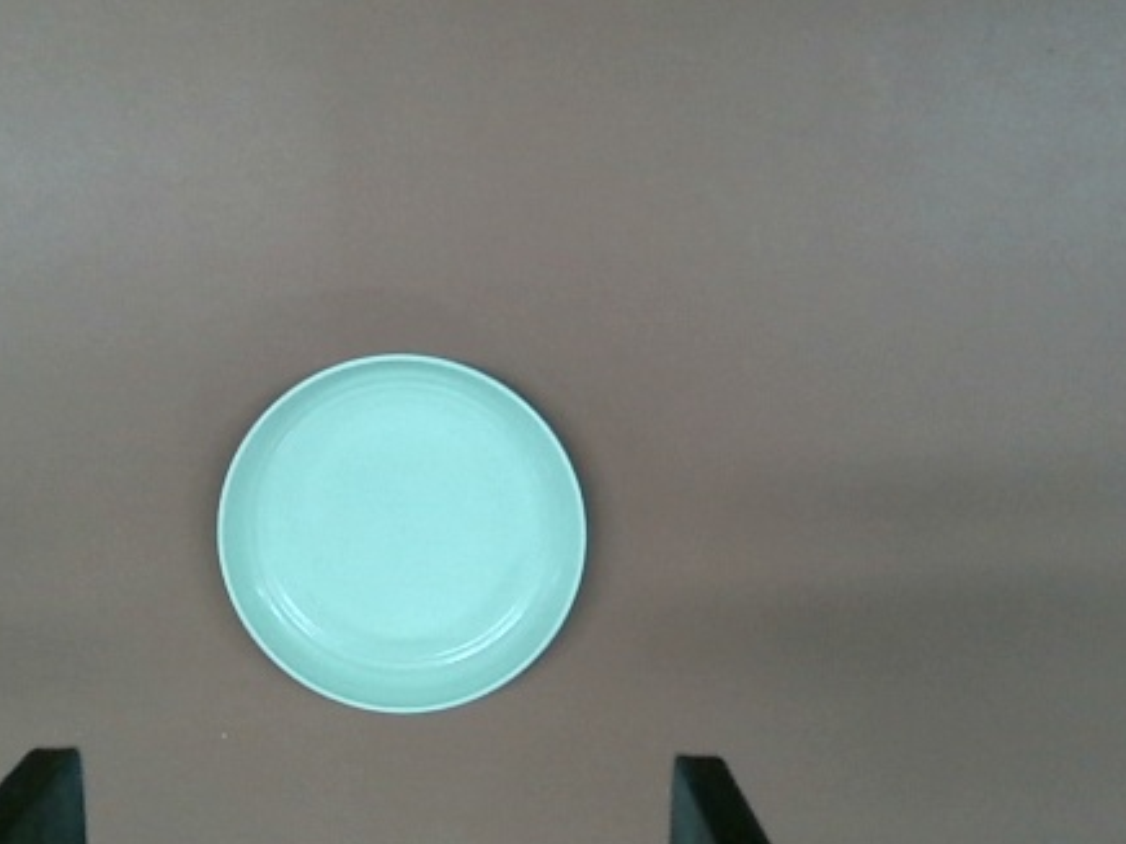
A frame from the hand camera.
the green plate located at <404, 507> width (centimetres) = 19.9
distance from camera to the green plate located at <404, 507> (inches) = 21.9
